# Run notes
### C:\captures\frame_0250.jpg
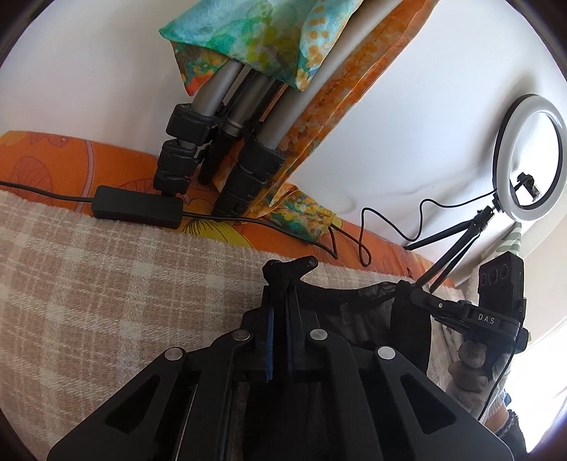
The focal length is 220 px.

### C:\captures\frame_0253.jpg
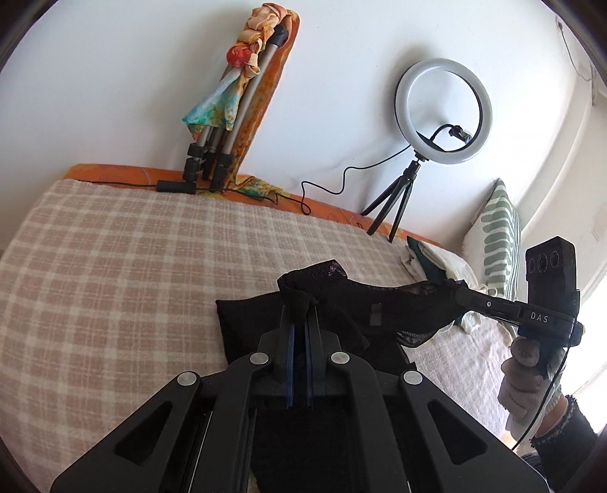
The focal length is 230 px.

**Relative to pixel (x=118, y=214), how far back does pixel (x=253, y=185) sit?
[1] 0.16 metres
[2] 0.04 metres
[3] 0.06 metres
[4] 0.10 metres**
1

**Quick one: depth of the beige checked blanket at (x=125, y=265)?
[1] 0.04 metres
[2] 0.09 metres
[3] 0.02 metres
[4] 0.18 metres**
4

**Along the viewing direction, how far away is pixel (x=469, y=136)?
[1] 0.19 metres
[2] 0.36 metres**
2

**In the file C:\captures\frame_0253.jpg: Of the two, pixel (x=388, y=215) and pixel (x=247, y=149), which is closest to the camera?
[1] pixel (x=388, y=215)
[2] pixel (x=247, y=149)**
2

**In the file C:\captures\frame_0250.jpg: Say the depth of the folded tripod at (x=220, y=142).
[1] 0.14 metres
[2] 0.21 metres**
1

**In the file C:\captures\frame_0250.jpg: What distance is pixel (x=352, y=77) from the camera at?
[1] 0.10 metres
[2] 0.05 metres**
1

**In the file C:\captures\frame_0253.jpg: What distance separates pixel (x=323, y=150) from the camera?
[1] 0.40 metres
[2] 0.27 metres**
1

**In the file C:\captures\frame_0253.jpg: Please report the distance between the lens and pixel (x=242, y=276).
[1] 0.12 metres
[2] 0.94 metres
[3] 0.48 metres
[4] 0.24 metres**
4

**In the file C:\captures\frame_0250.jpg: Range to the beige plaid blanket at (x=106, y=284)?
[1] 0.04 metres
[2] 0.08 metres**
2

